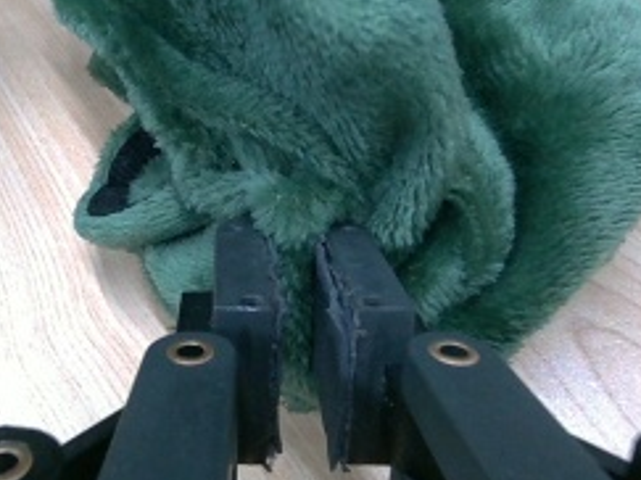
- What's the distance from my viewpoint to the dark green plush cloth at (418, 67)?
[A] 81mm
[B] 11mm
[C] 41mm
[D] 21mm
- [A] 81mm
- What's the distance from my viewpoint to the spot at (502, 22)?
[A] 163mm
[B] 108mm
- [B] 108mm
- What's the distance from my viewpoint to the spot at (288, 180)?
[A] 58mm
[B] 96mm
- [B] 96mm
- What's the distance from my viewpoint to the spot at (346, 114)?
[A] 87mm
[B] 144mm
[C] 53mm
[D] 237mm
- [A] 87mm
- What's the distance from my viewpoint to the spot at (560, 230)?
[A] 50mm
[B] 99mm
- [B] 99mm
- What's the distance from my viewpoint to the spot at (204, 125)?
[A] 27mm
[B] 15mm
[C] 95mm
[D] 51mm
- [C] 95mm
